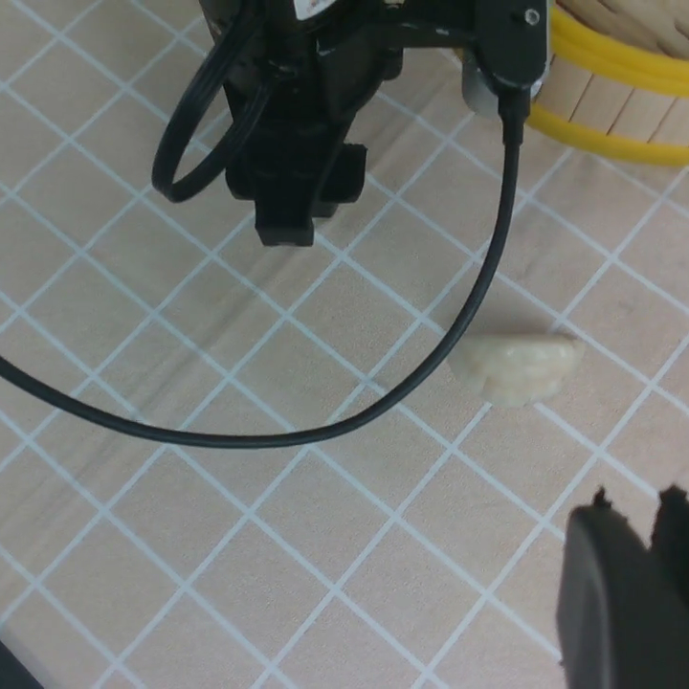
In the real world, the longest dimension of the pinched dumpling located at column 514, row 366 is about 53 mm.
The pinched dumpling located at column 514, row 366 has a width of 32 mm.
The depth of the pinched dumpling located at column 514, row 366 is 374 mm.
